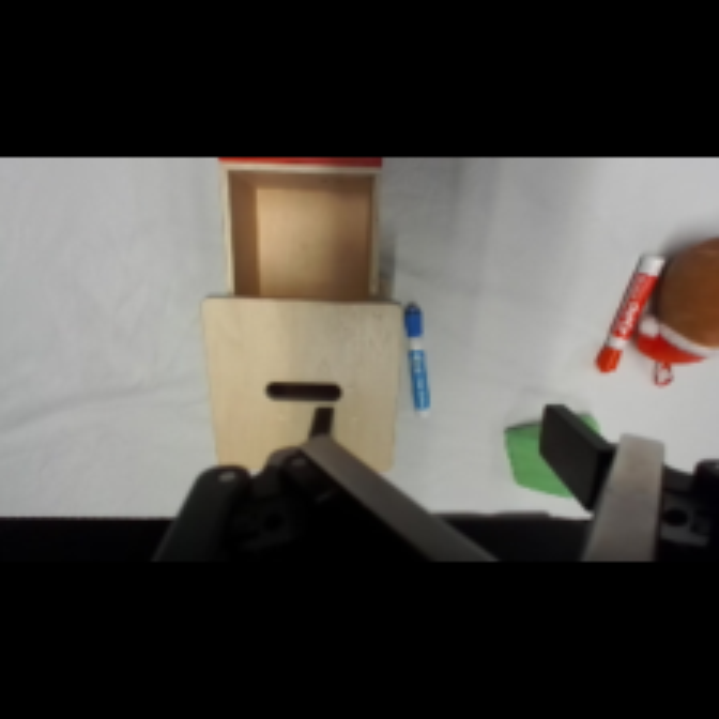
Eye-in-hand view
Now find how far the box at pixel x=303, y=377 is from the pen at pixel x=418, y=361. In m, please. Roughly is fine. 0.15 meters
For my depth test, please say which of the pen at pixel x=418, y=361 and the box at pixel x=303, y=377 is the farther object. the pen
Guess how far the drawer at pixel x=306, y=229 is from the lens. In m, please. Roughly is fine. 0.37 meters
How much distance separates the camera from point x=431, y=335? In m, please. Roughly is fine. 0.41 meters
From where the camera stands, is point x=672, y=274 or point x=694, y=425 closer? point x=672, y=274
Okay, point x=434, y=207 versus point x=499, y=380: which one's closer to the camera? point x=434, y=207
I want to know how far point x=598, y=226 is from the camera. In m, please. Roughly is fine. 0.38 meters
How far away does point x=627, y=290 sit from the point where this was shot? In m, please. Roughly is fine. 0.40 meters
